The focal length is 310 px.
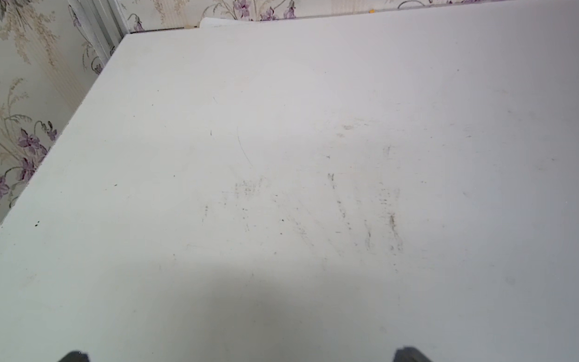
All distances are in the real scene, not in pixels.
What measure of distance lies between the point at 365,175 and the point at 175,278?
146 mm

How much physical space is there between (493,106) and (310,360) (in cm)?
22.5

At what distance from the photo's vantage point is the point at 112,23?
405 millimetres

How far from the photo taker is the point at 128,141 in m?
0.277

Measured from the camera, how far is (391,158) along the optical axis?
24.1cm

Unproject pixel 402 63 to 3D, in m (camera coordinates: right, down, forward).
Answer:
(0.100, -0.100, 0.307)

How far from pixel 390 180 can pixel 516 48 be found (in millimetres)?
183

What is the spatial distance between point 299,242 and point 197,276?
0.226 feet

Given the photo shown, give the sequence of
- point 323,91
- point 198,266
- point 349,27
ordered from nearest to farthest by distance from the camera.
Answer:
1. point 198,266
2. point 323,91
3. point 349,27

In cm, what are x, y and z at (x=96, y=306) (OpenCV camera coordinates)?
(-12.5, 7.6, 18.4)

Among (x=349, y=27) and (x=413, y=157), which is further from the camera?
(x=349, y=27)

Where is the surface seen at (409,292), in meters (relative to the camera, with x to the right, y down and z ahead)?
(0.064, 0.058, 0.183)

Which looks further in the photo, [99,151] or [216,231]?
[99,151]

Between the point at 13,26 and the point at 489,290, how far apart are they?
45.5 cm

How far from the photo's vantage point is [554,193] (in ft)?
0.710

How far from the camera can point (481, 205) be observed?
214 mm

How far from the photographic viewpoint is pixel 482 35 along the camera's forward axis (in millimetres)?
322

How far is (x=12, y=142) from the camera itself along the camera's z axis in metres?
0.280

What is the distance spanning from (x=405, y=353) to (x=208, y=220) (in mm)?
154

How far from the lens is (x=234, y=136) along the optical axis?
0.878 ft

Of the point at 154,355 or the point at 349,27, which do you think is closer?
the point at 154,355

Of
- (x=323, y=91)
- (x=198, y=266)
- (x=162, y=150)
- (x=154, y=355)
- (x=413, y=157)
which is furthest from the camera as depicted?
(x=323, y=91)

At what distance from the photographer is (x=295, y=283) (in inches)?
7.40
